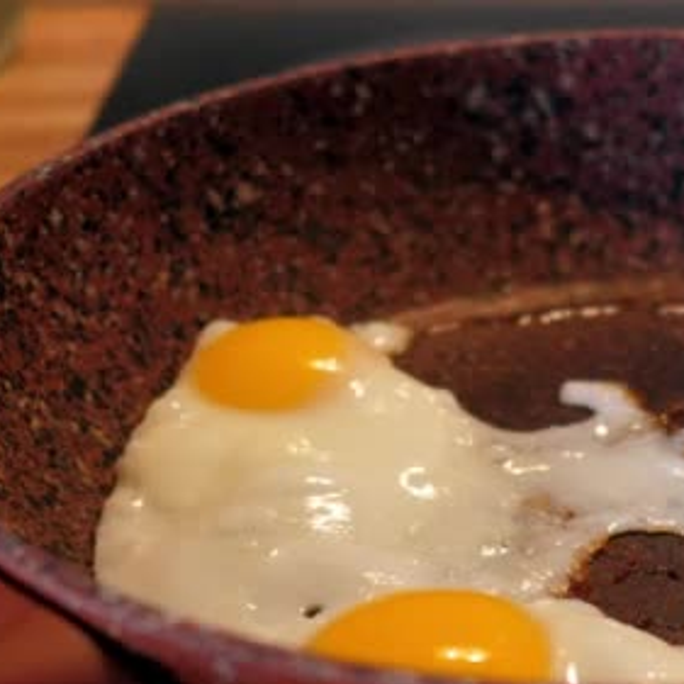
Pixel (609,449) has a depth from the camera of 17.9 inches.
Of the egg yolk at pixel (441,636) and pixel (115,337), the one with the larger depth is pixel (115,337).
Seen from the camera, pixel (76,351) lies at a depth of 17.8 inches.
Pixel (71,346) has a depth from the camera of 17.7 inches.
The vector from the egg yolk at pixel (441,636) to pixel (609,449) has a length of 3.5 inches.
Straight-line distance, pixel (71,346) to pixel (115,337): 0.5 inches.
